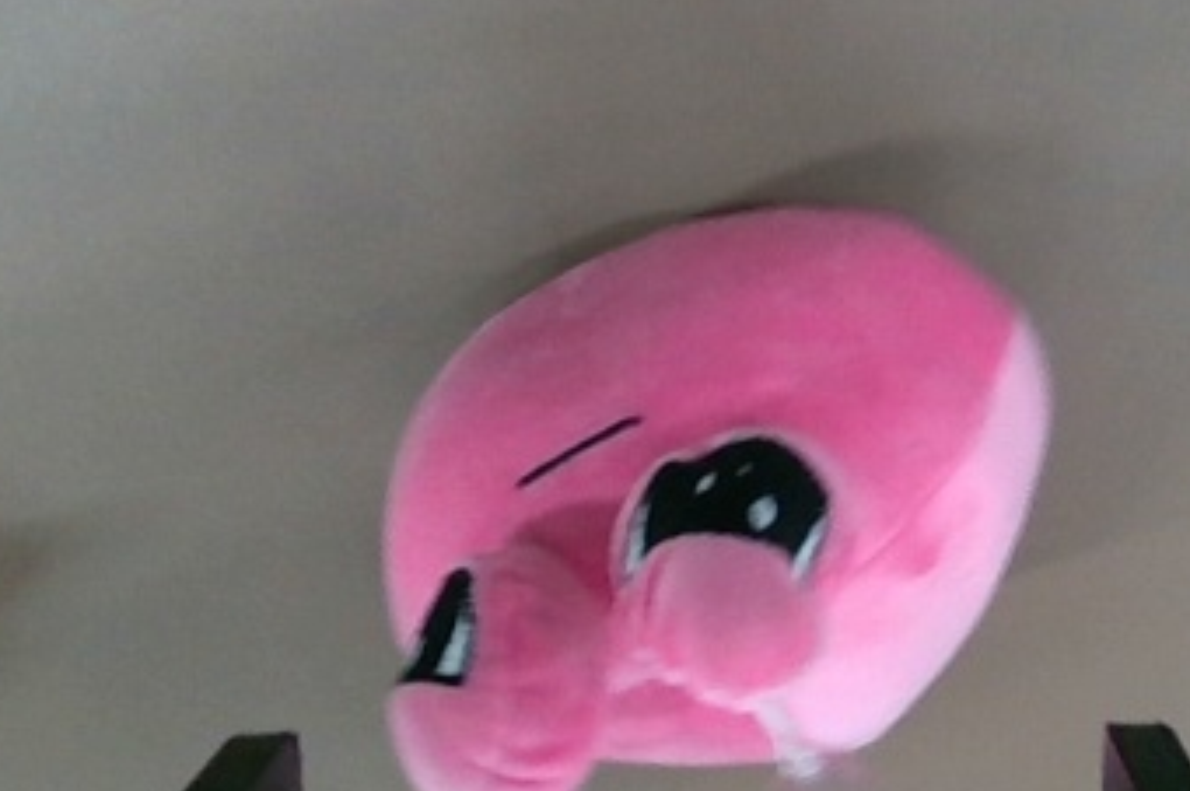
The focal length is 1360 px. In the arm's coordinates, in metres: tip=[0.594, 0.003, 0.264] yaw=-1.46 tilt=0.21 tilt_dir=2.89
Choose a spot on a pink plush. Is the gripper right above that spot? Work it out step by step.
Pink plush: at (712, 488)
Going straight down, the gripper lands at: (799, 269)
Error right in the image ≈ -0.013 m
Error up in the image ≈ -0.021 m
Image right, in the arm's axes = (cos(yaw), sin(yaw)) = (cos(-1.46), sin(-1.46)) = (0.111, -0.994)
Image up, in the arm's axes = (-sin(yaw), cos(yaw)) = (0.994, 0.111)
Move = error right × image right + error up × image up = -0.013 × (0.111, -0.994) + (-0.021) × (0.994, 0.111) = (-0.022, 0.011) m
New position = tip + move = (0.594, 0.003) + (-0.022, 0.011) = (0.572, 0.014) m
Distance to move = √((-0.022)² + 0.011²) = 0.025 m
Lined up (within 0.02 m)? 0.025 ≥ 0.02, so no
